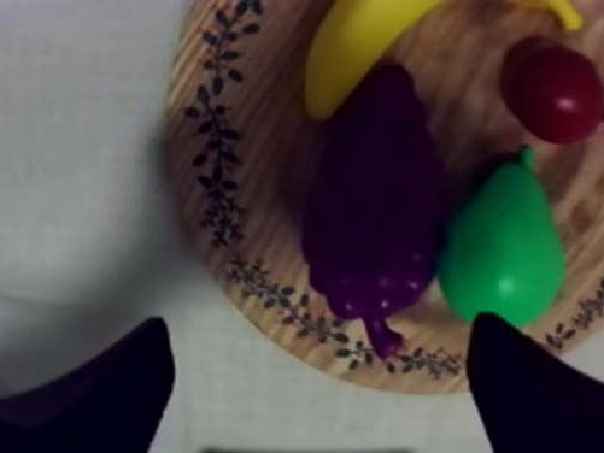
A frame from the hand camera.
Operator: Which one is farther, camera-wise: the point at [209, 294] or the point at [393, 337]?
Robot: point at [209, 294]
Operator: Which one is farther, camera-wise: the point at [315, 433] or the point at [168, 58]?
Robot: point at [315, 433]
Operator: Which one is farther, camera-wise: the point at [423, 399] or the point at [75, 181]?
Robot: point at [423, 399]
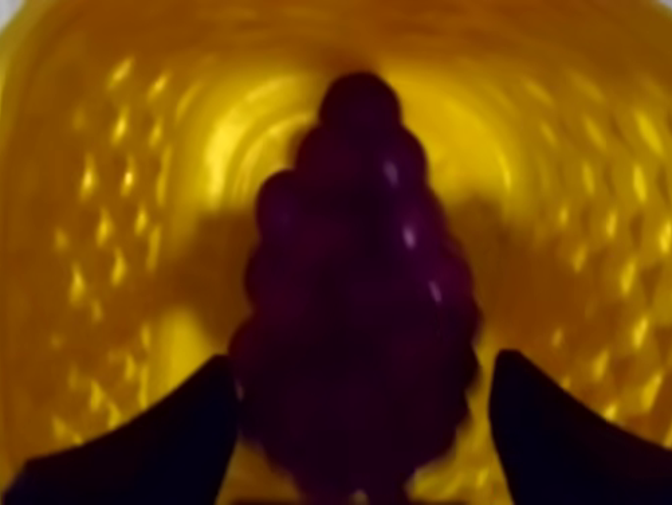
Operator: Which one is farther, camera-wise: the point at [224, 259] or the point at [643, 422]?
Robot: point at [224, 259]
